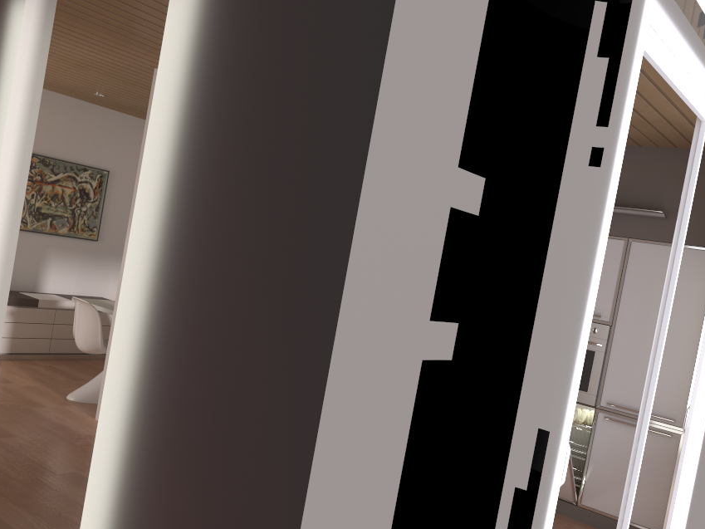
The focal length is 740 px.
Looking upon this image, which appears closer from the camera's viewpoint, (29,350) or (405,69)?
(405,69)

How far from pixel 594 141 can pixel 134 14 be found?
289cm

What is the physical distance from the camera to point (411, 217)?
5.17ft

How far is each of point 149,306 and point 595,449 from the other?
4.29 metres

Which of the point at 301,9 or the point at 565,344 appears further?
the point at 565,344

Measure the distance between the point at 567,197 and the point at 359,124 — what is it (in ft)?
3.30

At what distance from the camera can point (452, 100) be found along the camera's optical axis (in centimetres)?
163

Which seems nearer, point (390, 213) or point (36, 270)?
point (390, 213)

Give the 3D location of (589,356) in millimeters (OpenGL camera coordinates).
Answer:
(1702, -664, -5333)

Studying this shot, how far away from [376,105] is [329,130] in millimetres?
119

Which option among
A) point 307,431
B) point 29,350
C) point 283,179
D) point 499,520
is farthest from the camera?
point 29,350

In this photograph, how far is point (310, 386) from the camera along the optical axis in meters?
1.45

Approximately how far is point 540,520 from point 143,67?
4.48m

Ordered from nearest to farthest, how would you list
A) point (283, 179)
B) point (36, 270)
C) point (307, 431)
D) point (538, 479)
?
point (307, 431) → point (283, 179) → point (538, 479) → point (36, 270)

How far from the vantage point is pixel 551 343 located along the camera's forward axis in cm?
231

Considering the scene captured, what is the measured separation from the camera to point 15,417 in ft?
17.2

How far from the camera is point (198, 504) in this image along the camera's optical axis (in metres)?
1.61

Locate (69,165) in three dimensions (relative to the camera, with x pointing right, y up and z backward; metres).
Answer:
(-3.03, 1.06, -7.82)

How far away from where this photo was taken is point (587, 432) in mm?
5360

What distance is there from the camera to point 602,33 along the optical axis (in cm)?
224

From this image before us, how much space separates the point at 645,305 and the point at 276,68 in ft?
13.9

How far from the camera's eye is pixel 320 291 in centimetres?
146

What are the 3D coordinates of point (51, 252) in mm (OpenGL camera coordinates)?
(-3223, 125, -7822)
